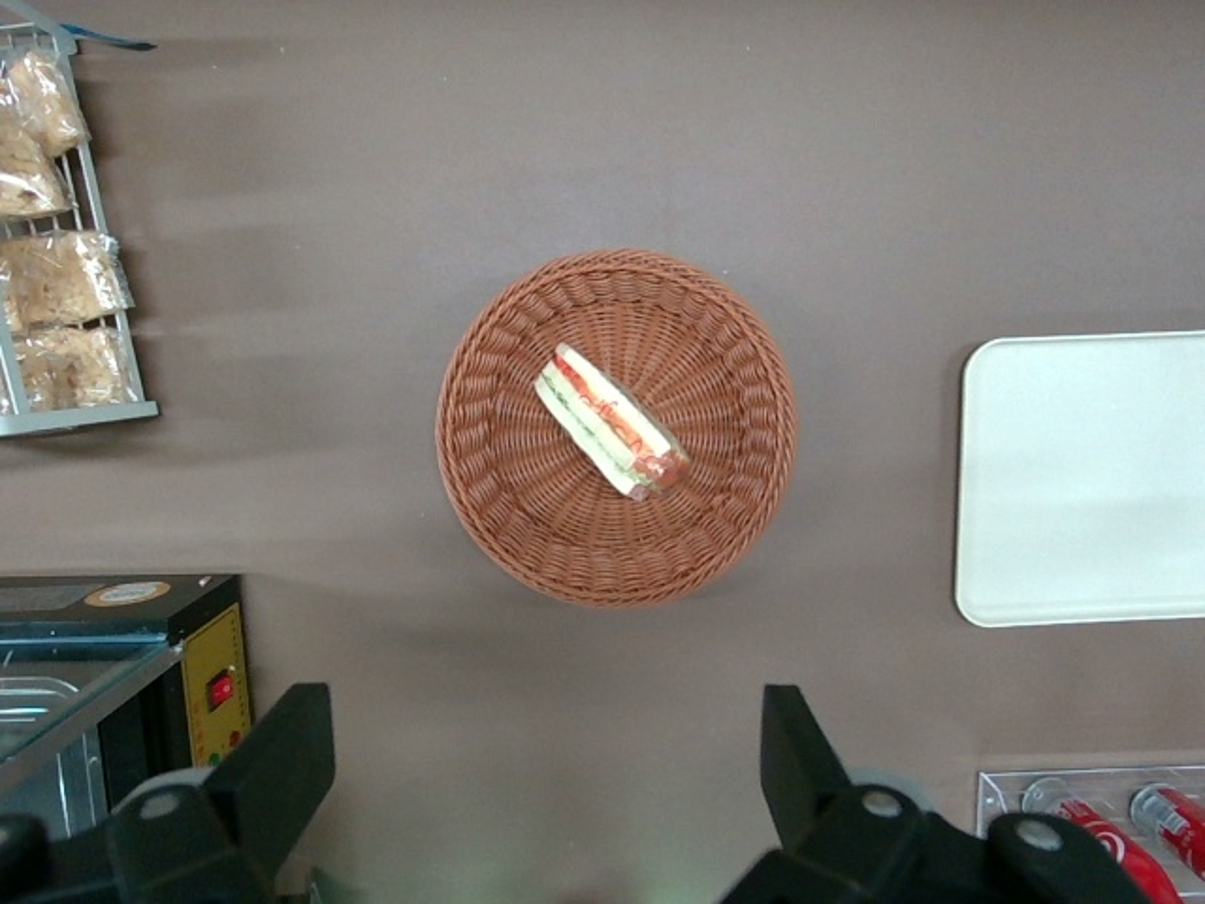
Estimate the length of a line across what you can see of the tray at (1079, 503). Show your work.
Actual span ~ 25.7 cm
Edge pixels: (1079, 336), (1079, 620)
Span in the image = 620 - 336 = 284 px
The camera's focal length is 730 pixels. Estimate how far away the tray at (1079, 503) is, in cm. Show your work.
Distance = focal length * actual span / span in the image = 730 * 25.7 / 284 = 66.1 cm
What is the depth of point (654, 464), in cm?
54.1
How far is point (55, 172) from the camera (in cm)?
54.7
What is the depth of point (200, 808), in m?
0.097
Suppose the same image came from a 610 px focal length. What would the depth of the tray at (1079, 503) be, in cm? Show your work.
Distance = focal length * actual span / span in the image = 610 * 25.7 / 284 = 55.2 cm
